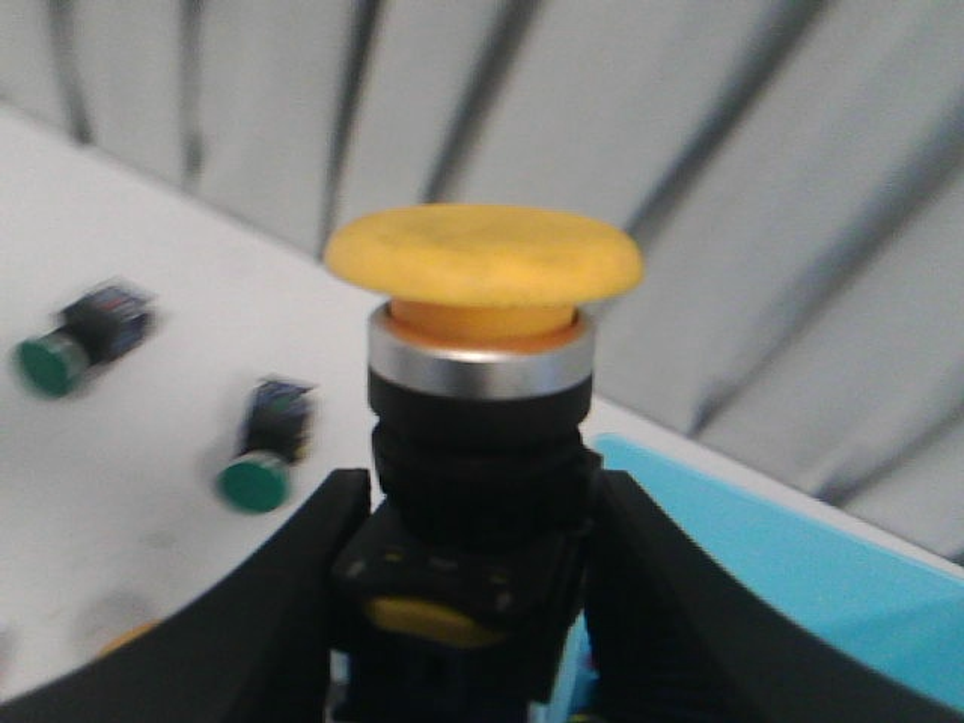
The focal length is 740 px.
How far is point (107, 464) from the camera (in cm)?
41.5
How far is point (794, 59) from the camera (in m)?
0.388
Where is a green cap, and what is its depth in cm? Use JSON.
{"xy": [252, 481], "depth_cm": 41.6}
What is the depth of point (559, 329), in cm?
9.5
